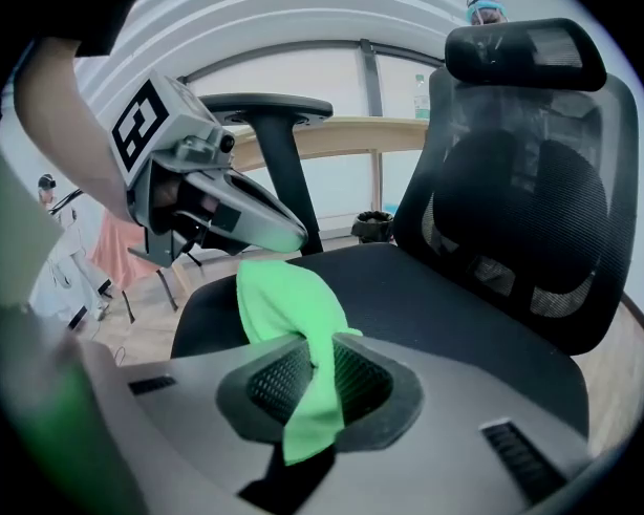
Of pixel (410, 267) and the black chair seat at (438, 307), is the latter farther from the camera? No
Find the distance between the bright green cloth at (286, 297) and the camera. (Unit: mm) 115 millimetres
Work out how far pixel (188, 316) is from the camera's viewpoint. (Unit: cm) 16.3 centimetres
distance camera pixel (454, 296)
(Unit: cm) 19.8 centimetres
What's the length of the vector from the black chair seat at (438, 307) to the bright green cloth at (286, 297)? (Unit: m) 0.201 metres
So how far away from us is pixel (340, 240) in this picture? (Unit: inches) 60.0 inches
